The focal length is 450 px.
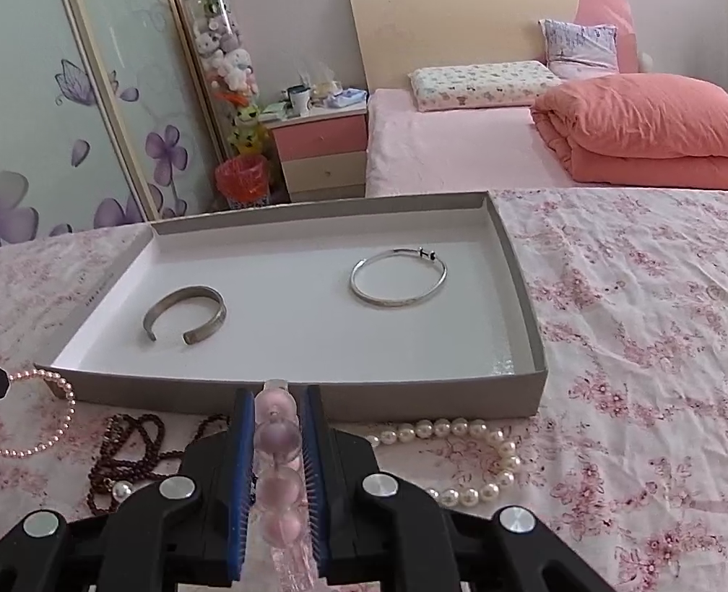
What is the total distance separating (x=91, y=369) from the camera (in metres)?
0.286

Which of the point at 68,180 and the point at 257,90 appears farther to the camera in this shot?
the point at 257,90

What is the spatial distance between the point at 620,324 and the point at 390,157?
1.182 m

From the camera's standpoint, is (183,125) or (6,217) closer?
(6,217)

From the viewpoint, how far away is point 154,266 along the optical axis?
0.399 m

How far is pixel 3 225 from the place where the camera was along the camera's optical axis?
90.9cm

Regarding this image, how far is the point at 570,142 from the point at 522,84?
2.086ft

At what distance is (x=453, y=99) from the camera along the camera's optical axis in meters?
1.642

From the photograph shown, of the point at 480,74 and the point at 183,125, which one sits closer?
the point at 480,74

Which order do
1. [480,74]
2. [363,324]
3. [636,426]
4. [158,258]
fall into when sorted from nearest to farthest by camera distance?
[636,426] → [363,324] → [158,258] → [480,74]

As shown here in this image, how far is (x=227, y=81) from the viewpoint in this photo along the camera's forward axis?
1901 mm

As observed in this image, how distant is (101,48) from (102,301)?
5.021ft

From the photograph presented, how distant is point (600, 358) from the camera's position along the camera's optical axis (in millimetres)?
244

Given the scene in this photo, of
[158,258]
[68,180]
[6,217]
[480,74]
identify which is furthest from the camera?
[480,74]

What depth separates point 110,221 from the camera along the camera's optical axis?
4.616 feet

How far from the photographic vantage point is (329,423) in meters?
0.233

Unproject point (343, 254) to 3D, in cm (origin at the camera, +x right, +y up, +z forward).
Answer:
(-1.7, 3.4, 36.5)

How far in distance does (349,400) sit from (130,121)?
1.717m

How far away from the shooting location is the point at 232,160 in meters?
2.086

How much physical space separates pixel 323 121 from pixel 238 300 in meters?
1.733

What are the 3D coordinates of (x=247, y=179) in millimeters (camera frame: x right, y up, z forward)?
(-525, 537, 1950)

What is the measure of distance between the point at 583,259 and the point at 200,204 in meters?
2.050

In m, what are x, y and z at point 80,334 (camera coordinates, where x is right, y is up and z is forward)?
(-0.219, -0.031, 0.297)
